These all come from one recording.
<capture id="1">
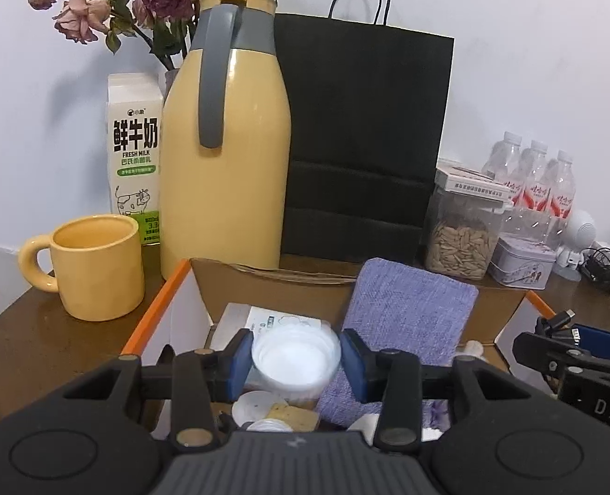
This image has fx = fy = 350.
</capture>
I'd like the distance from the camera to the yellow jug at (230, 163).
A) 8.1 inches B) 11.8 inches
B
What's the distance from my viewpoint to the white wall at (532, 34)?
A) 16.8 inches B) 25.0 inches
A
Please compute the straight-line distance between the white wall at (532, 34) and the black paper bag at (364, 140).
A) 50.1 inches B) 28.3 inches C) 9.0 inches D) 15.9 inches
D
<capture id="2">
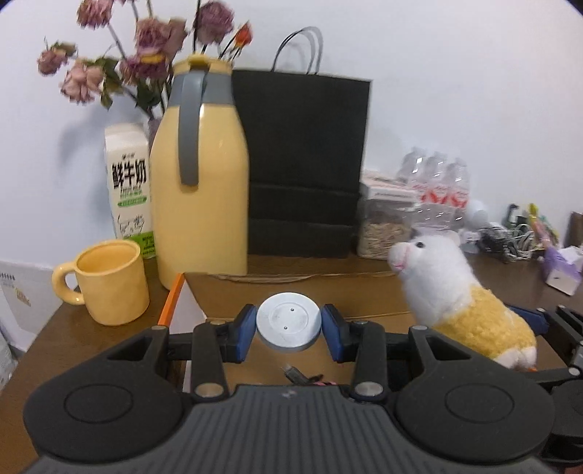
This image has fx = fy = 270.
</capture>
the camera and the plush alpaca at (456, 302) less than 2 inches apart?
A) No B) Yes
A
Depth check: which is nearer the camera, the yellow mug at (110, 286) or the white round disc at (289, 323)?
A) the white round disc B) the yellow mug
A
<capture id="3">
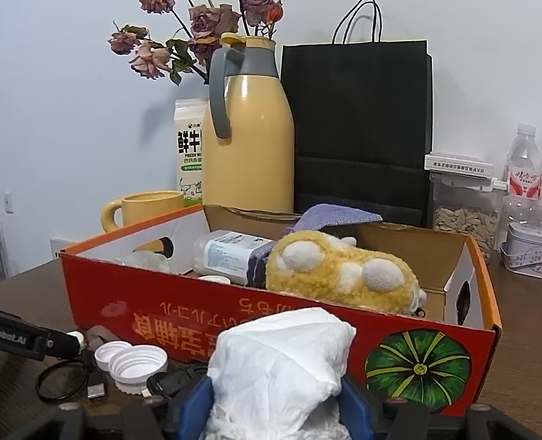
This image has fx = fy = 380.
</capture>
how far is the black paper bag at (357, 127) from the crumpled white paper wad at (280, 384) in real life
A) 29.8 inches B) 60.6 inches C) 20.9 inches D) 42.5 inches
C
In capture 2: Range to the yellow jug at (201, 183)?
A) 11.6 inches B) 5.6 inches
A
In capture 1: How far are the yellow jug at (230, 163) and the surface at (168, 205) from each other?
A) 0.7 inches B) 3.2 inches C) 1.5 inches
B
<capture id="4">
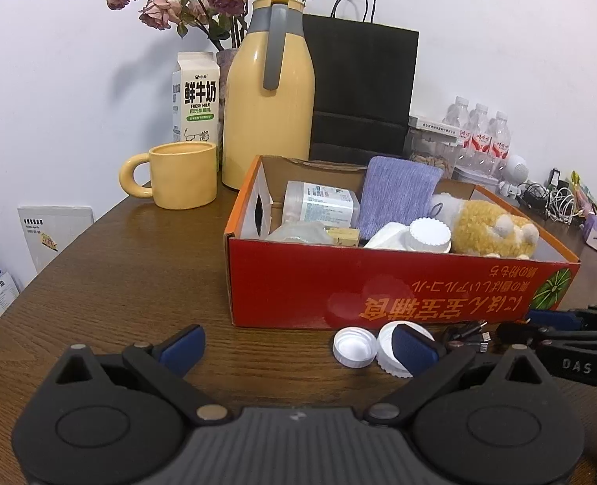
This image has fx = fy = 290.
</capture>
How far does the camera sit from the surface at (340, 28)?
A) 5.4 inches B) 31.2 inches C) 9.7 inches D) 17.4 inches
D
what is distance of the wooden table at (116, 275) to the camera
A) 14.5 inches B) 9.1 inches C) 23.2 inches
B
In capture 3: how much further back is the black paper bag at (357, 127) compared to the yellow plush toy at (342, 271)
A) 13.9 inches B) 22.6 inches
A
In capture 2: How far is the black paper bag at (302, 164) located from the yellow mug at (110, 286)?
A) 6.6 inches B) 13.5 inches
B
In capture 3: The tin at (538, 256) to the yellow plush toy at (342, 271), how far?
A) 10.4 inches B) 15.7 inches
B
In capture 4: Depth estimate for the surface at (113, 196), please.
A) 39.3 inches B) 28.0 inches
B
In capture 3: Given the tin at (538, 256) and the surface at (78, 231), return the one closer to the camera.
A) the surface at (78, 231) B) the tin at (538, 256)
B
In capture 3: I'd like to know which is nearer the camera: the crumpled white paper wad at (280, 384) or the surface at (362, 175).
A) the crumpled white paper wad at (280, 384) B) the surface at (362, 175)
A
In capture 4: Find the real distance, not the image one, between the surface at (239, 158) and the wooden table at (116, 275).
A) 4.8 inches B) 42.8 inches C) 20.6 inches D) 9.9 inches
D
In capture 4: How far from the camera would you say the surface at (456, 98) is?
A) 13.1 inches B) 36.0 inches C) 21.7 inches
C
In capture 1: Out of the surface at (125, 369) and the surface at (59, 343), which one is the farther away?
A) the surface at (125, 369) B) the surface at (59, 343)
B
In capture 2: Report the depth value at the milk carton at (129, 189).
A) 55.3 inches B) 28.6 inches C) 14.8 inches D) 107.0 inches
C
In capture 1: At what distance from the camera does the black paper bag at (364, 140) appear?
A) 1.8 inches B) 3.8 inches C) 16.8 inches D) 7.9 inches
C
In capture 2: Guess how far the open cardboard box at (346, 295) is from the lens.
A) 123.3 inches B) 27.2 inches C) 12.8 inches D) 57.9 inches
C
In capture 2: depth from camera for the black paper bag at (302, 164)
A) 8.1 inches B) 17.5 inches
B
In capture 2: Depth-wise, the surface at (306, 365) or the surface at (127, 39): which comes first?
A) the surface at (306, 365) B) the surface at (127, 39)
A
